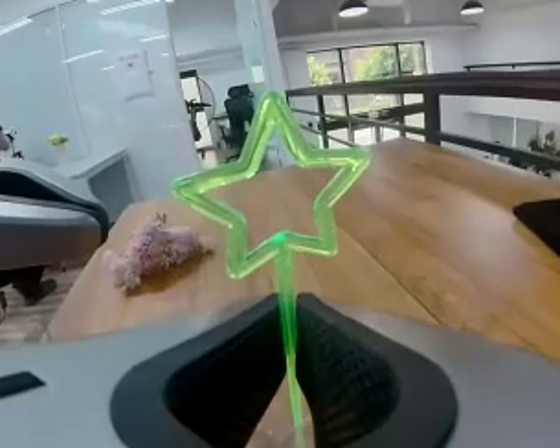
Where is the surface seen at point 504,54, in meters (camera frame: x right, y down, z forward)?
(5.296, -3.736, 4.530)

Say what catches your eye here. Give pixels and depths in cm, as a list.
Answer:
- star (270, 190): 73.9 cm

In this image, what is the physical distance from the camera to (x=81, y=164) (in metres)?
2.101

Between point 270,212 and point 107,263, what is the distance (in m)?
0.341

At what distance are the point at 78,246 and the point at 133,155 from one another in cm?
296.8

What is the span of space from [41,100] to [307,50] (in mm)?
4757

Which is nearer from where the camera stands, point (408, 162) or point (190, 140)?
point (408, 162)

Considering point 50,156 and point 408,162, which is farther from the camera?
point 50,156

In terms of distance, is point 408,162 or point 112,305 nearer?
point 112,305

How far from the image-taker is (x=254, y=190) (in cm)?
76.1

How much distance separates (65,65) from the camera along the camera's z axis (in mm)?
2120

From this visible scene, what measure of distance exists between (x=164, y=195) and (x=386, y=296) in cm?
292.2

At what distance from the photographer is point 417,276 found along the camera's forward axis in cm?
35.6

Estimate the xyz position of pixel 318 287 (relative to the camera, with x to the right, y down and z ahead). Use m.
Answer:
(0.052, 0.088, 0.384)

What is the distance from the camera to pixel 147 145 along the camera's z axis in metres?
2.641

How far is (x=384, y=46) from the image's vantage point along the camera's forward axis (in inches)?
201.11

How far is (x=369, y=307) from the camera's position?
333 millimetres

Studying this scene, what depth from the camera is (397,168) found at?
2.305ft
